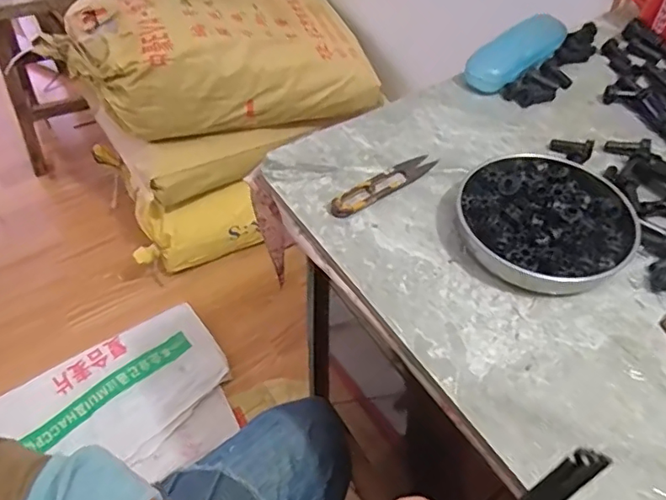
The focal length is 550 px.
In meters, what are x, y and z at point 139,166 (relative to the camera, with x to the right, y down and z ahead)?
(-0.448, -0.193, 1.257)

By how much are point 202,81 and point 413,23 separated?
2.993ft

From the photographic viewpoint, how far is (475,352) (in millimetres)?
408

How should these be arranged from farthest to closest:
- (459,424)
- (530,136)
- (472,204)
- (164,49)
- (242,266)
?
1. (242,266)
2. (164,49)
3. (530,136)
4. (472,204)
5. (459,424)

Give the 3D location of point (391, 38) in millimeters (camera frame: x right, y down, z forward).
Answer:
(191, -703, 1849)

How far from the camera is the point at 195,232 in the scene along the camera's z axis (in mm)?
1343

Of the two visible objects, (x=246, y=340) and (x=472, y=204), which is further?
(x=246, y=340)

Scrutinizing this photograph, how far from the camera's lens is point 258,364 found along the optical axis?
1.252 m

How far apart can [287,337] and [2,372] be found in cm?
69.5

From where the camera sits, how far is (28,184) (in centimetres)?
166.1

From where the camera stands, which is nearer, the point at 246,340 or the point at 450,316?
the point at 450,316

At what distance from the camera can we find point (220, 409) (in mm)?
1173

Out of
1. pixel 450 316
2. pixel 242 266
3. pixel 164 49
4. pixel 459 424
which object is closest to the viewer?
pixel 459 424

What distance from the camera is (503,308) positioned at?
435 mm

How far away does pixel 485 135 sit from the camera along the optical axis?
1.863ft

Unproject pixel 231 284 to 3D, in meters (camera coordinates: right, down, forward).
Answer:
(-0.265, 0.089, 1.420)

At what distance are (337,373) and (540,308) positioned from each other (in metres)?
0.847

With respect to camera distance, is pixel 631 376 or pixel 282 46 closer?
pixel 631 376

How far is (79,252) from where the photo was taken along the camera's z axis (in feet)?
4.918

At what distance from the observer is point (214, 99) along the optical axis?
1.191 meters

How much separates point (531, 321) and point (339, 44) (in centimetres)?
107.6

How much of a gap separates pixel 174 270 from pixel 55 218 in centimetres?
50.6

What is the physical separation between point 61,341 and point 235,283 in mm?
449
